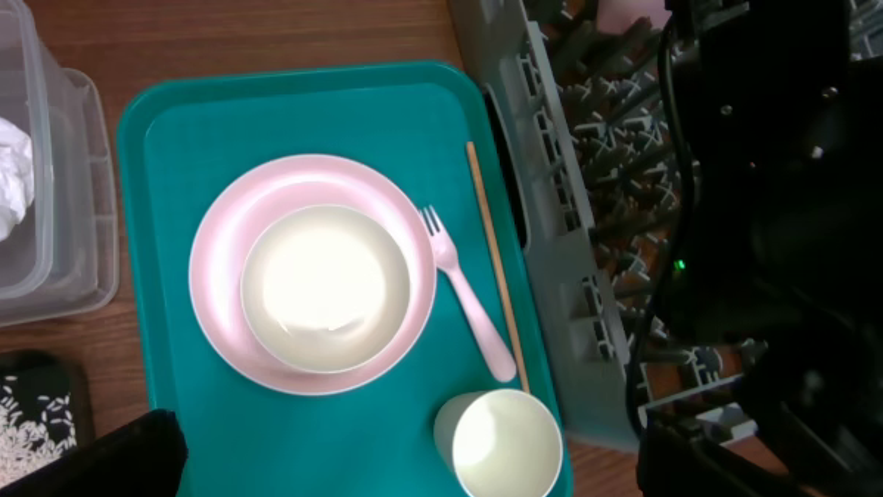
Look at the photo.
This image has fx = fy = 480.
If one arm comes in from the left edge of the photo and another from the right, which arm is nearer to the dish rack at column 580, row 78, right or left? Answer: right
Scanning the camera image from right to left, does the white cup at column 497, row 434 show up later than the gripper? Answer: no
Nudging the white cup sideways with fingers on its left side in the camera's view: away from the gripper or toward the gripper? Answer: away from the gripper
